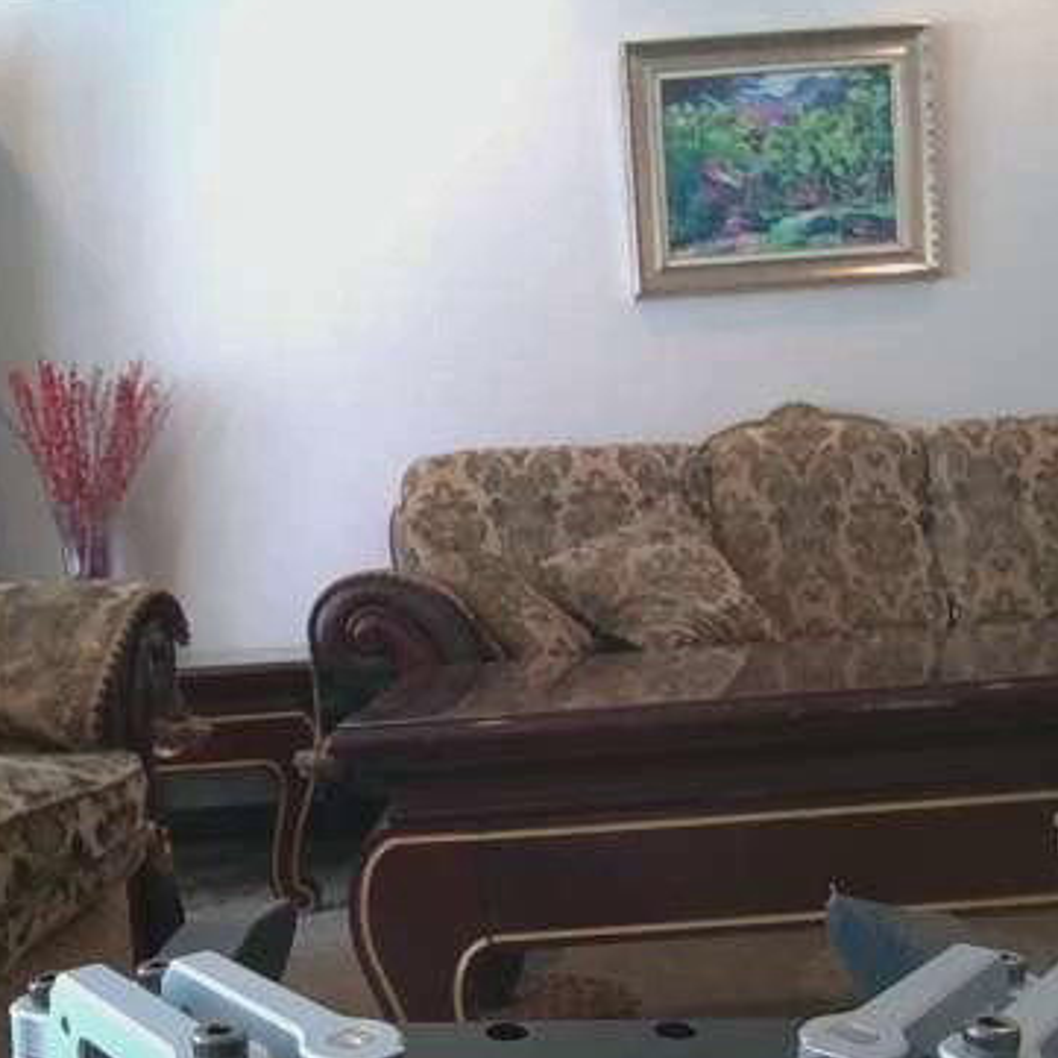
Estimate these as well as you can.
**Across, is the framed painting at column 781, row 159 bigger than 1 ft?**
Yep

